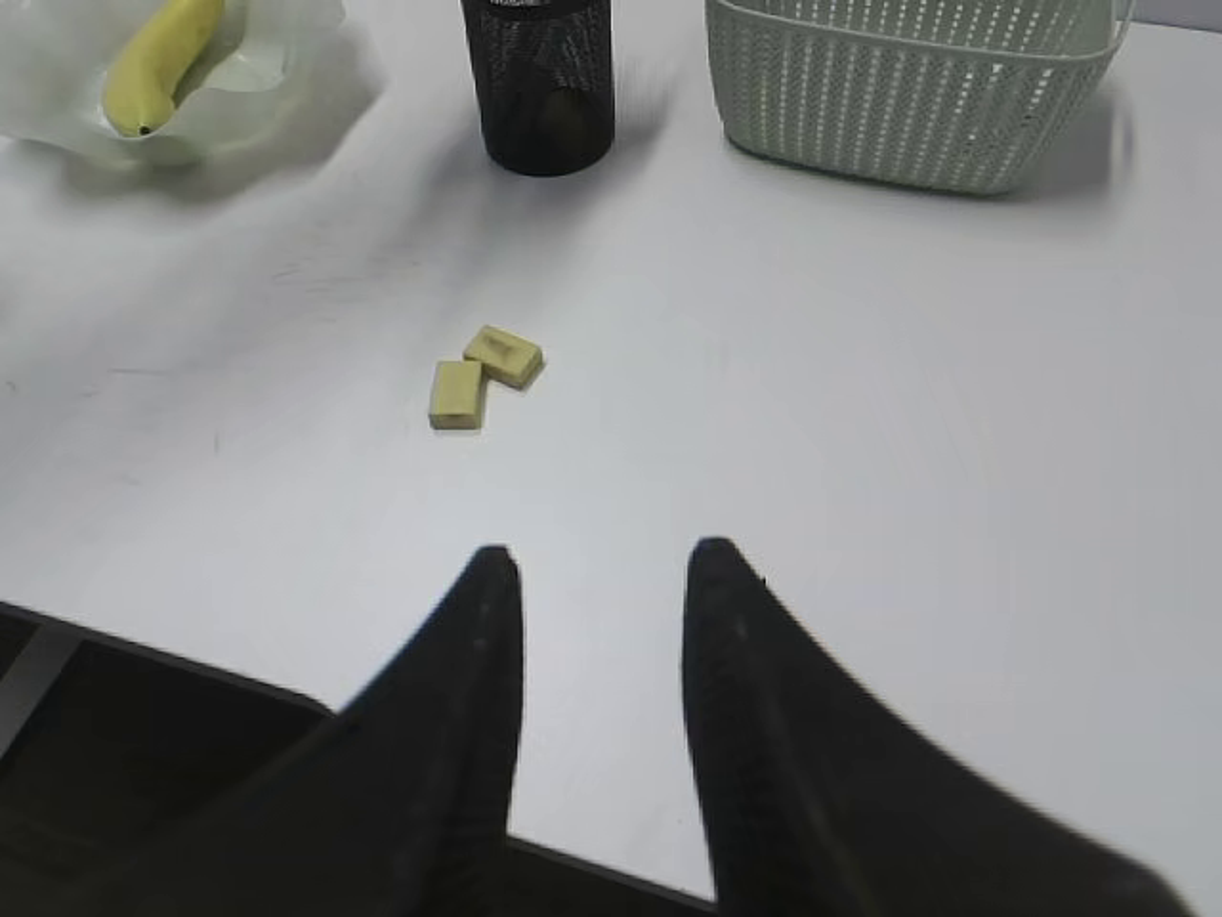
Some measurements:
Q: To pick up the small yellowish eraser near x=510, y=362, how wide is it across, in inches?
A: Probably around 0.9 inches.
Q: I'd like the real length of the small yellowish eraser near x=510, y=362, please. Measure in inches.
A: Approximately 1.3 inches.
